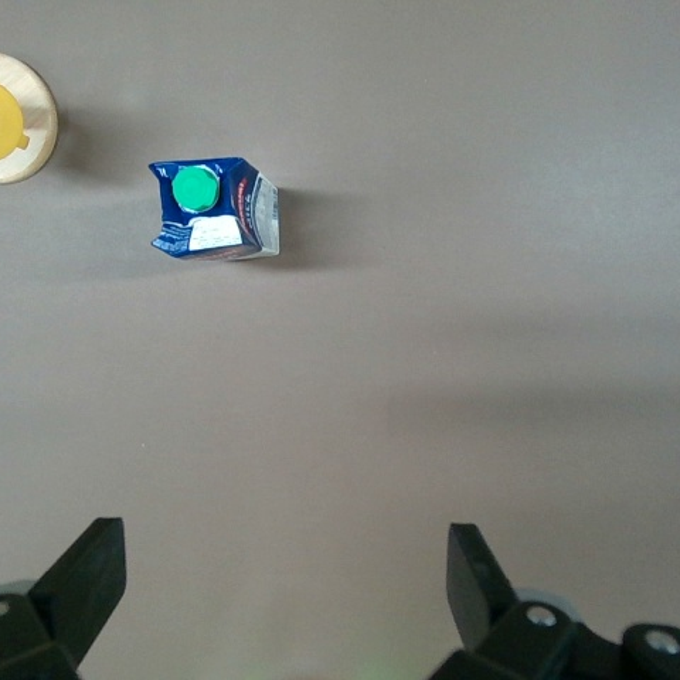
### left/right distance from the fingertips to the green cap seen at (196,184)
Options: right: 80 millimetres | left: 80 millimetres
left: 80 millimetres

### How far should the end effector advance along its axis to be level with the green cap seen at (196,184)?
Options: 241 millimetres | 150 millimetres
241 millimetres

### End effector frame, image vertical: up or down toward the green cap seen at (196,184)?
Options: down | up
up

